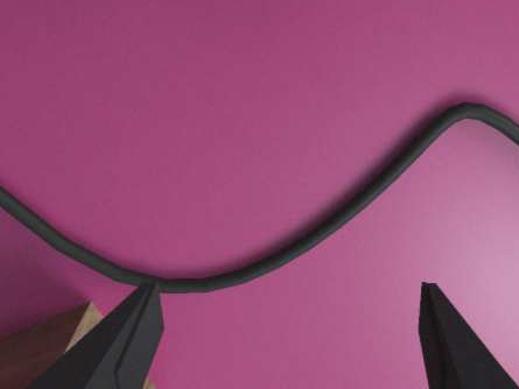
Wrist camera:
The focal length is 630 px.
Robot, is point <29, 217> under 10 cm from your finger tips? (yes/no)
No

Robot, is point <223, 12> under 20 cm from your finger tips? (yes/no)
Yes

